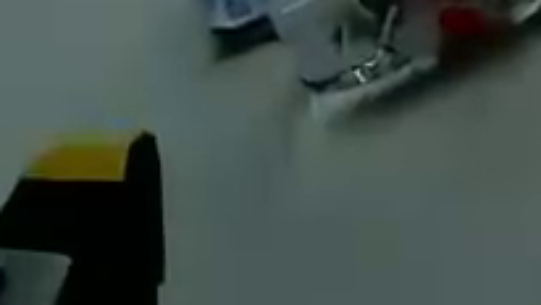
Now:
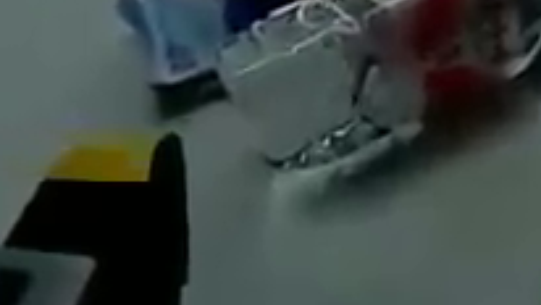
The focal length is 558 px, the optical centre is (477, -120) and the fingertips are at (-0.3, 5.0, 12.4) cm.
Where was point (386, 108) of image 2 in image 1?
[408, 41]
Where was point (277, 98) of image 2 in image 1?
[314, 31]
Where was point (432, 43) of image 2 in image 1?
out of view
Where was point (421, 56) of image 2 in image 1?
out of view
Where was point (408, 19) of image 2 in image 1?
out of view
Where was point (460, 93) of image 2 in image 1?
[471, 32]
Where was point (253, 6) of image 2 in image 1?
out of view
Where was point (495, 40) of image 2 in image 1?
out of view
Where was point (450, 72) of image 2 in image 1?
[460, 13]
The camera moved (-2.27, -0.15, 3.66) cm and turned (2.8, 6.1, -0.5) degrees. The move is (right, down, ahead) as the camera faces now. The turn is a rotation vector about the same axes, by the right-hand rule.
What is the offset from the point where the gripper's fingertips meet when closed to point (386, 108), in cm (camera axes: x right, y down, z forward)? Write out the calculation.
Match in image 1: (408, 41)
Lens distortion: large, but it has little effect on this depth
Corrected for the turn = (408, 41) rotated by (-2.8, -6.1, 0.5) degrees = (343, 74)
Shift in x = 343 - 386 = -43 px
Pixels from centre = 343 - 477 = -134 px
Depth = (focal length · move right - pixels from centre · move ahead) / shift = (558 · (-2.27) - (-134) · 3.66) / (-43) = (-1266.66 - (-490.44)) / (-43) = -776.22 / (-43) = 18.1 cm
Right of the camera ≈ -3.2 cm
Down from the camera ≈ 7.9 cm
Offset = (right, down, depth) - fingertips = (-3.2, 7.9, 18.1) - (-0.3, 5.0, 12.4) = (-2.9, 2.9, 5.7) cm
Between the fingers? no
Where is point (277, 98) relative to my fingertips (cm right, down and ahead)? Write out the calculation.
Match in image 1: (314, 31)
Lens distortion: too large to triangulate
Depth ≈ 17.2 cm
Right of the camera ≈ -6.9 cm
Down from the camera ≈ 7.5 cm
Offset = (right, down, depth) - fingertips = (-6.9, 7.5, 17.2) - (-0.3, 5.0, 12.4) = (-6.6, 2.5, 4.8) cm
Between the fingers? no
